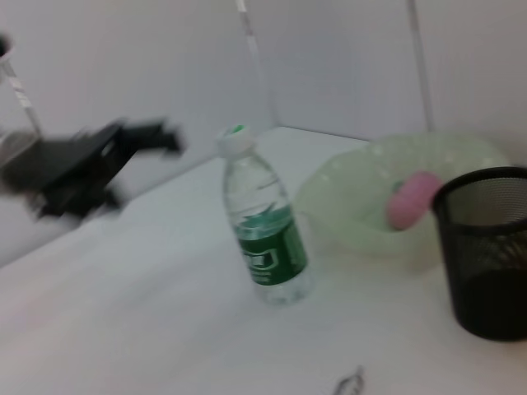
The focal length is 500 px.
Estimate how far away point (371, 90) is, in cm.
72.5
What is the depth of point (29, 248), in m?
0.839
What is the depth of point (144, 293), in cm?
59.5
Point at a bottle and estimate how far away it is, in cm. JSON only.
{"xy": [255, 197], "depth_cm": 43.8}
